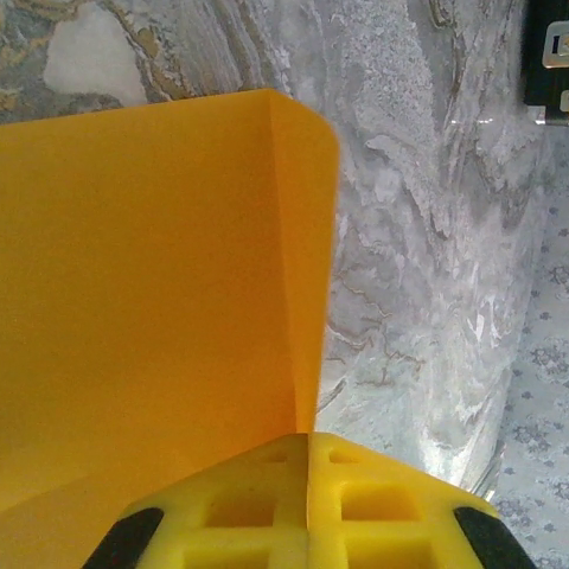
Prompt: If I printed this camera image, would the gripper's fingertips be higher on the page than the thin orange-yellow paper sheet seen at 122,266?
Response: No

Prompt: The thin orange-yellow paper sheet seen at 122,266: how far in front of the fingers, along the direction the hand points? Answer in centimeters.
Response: 2.1 cm

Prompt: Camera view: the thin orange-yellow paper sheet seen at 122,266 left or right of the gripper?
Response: Left

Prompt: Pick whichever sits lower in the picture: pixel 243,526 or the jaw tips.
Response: Pixel 243,526

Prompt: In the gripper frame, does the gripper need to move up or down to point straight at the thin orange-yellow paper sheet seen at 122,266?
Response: Up

